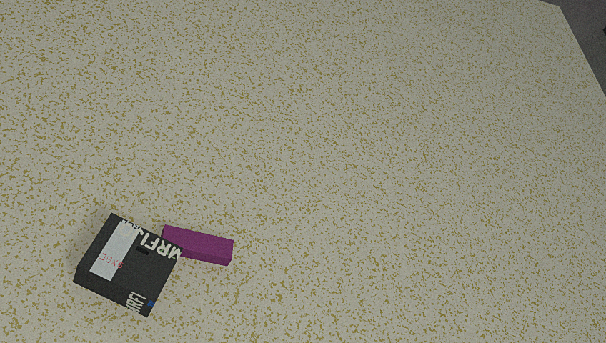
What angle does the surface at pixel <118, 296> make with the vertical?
0 deg
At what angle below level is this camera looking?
47 deg
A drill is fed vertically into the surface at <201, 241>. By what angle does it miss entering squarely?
0 deg
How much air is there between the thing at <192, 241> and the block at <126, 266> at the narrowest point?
4 mm
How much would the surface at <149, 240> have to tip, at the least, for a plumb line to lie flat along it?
90 deg
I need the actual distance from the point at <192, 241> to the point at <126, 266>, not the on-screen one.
75 mm
